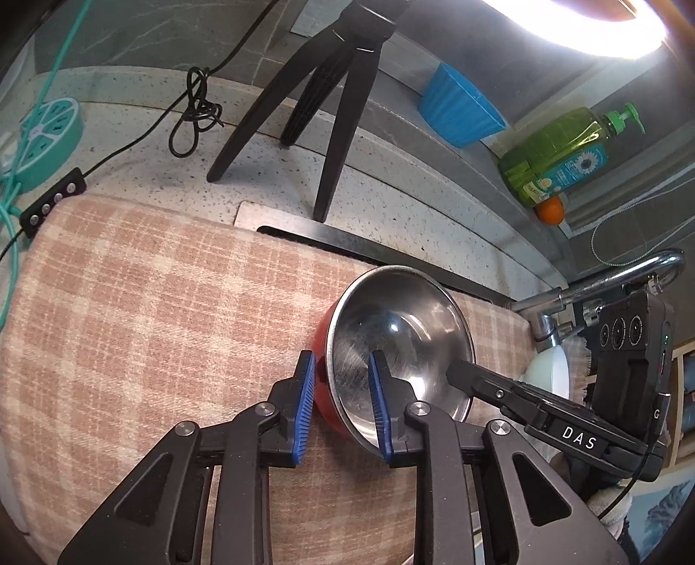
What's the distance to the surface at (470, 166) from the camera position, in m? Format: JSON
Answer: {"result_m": 0.287}
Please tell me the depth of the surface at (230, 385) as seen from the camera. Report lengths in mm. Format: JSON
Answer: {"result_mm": 137}
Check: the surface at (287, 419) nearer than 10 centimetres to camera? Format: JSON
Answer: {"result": true}
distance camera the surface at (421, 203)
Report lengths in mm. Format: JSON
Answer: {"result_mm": 341}
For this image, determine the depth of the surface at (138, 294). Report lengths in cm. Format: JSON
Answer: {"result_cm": 12.5}
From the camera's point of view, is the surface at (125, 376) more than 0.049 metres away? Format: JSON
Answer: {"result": true}
